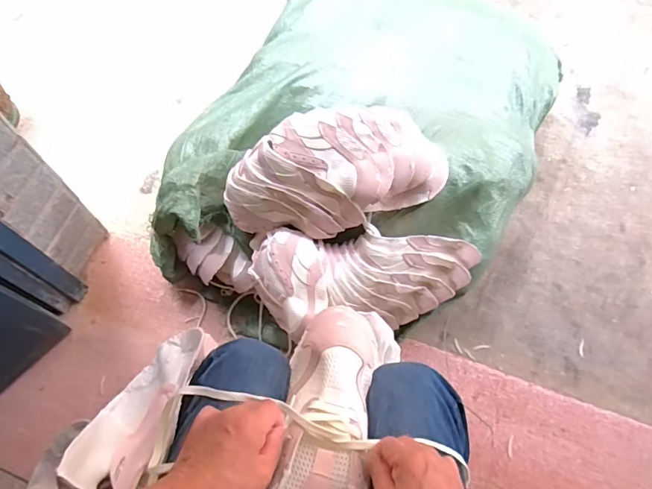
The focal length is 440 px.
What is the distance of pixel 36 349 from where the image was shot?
87.0 cm

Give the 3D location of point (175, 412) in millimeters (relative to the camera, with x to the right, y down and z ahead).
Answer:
(-157, 176, 461)

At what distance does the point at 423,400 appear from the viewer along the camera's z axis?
45.6 cm

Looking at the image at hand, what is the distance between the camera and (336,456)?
40.1 cm

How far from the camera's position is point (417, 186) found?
0.76m

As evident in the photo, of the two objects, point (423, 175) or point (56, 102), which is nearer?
point (423, 175)

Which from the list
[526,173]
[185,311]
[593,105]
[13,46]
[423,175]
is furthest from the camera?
[13,46]

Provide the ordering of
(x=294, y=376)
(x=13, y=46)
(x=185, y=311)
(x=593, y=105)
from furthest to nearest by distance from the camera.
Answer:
1. (x=13, y=46)
2. (x=593, y=105)
3. (x=185, y=311)
4. (x=294, y=376)

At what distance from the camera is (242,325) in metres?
0.94

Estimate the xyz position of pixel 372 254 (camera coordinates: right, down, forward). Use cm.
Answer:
(7.8, 1.7, 75.0)

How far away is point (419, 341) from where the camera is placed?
0.92 meters

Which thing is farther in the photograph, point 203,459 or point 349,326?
point 349,326

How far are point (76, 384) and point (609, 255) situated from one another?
122.2 cm

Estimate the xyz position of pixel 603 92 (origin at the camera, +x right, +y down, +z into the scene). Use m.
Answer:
(0.853, -0.469, 1.358)

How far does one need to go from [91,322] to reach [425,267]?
0.70 m

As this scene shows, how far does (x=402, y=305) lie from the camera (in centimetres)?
78.4

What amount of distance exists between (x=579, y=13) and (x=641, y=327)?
117.8 centimetres

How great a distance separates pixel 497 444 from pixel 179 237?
2.403 ft

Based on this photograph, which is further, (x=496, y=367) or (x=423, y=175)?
(x=496, y=367)

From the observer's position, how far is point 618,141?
1249 millimetres

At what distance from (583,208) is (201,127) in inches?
37.78

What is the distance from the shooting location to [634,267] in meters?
1.05

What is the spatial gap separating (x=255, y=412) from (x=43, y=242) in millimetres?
707
